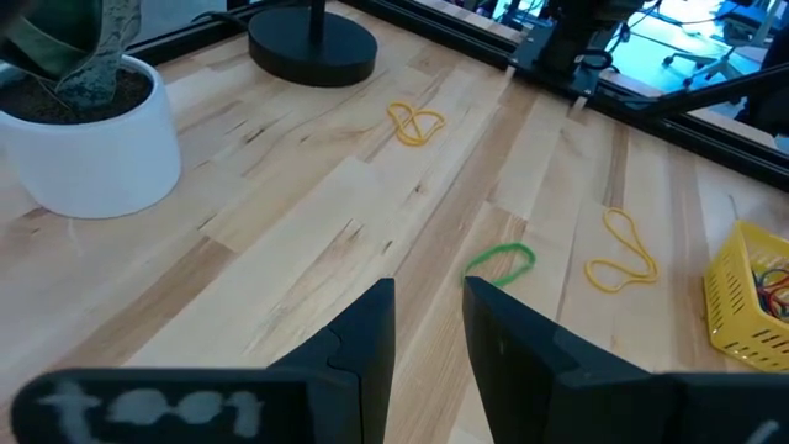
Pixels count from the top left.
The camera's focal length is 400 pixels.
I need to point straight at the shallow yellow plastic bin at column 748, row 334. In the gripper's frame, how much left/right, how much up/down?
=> right: 0.244 m, down: 0.116 m
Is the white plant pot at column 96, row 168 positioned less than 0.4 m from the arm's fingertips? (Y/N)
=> Y
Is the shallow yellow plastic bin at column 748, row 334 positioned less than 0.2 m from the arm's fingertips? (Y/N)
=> N
